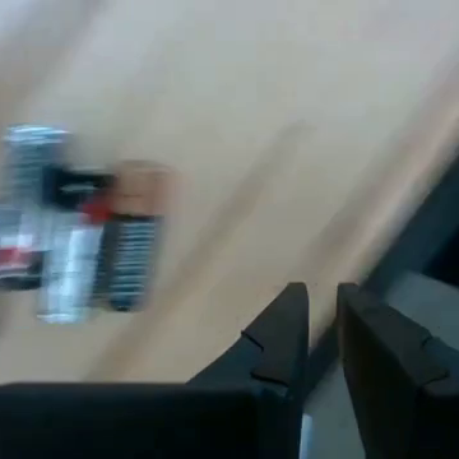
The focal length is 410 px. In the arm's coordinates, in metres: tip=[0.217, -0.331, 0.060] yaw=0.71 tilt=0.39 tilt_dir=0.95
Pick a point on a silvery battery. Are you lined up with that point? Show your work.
Silvery battery: pixel (68, 288)
Going straight down, the gripper lands at: (257, 252)
Error right in the image ≈ -0.066 m
Error up in the image ≈ -0.004 m
Image right, in the arm's axes = (cos(yaw), sin(yaw)) = (cos(0.71), sin(0.71)) = (0.758, 0.652)
Image up, in the arm's axes = (-sin(yaw), cos(yaw)) = (-0.652, 0.758)
Move = error right × image right + error up × image up = -0.066 × (0.758, 0.652) + (-0.004) × (-0.652, 0.758) = (-0.047, -0.046) m
New position = tip + move = (0.217, -0.331) + (-0.047, -0.046) = (0.170, -0.377) m
Length of the move = √((-0.047)² + (-0.046)²) = 0.066 m
Lined up (within 0.02 m)? 0.066 ≥ 0.02, so no
